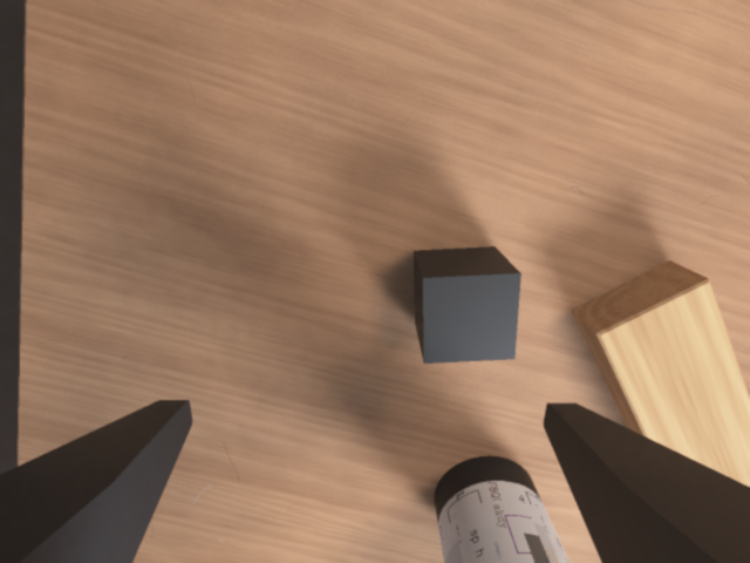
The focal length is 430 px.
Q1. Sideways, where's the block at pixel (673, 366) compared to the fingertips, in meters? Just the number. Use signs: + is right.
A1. 0.11

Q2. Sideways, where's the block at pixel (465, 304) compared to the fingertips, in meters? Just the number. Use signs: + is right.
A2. 0.03

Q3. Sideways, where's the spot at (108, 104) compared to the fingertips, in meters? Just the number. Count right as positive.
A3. -0.09

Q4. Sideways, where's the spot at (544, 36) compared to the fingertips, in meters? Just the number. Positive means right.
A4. 0.06

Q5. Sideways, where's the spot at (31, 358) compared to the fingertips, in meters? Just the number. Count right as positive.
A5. -0.14

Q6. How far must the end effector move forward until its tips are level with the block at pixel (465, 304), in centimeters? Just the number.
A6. 4

